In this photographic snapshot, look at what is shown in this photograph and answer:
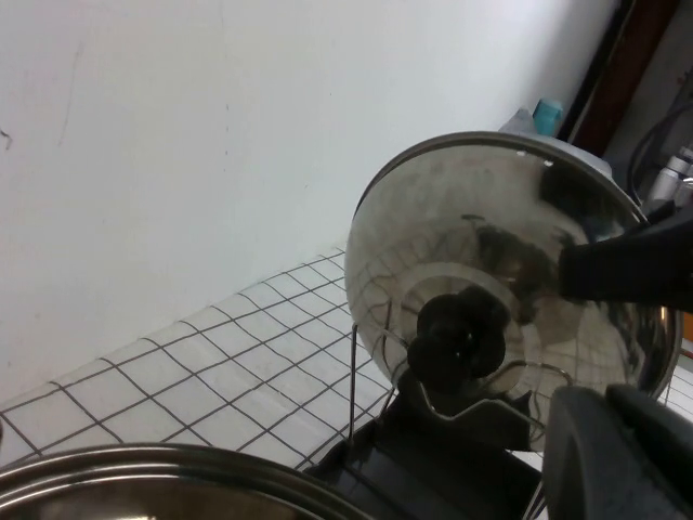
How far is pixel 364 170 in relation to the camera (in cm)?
78.9

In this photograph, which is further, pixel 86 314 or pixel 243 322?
pixel 243 322

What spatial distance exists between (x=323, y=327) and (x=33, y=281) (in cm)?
34.6

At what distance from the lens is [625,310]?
13.30 inches

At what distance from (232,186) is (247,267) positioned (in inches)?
4.75

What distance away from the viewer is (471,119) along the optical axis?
1.03 meters

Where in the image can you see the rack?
(475, 407)

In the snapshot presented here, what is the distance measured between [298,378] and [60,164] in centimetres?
30.3

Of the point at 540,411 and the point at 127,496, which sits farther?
the point at 540,411

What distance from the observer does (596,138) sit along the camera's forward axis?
5.735 ft

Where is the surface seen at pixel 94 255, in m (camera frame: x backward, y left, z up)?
(-0.479, 0.180, 0.010)

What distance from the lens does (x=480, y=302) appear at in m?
0.36

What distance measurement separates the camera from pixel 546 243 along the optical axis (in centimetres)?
33.3

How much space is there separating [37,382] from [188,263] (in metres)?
0.16

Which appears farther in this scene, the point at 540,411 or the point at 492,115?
the point at 492,115

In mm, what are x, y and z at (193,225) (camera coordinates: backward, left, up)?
(-558, 127, 37)

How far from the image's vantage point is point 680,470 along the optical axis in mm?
85

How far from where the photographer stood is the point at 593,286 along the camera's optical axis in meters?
0.32

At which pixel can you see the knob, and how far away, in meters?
(459,335), 0.369 meters
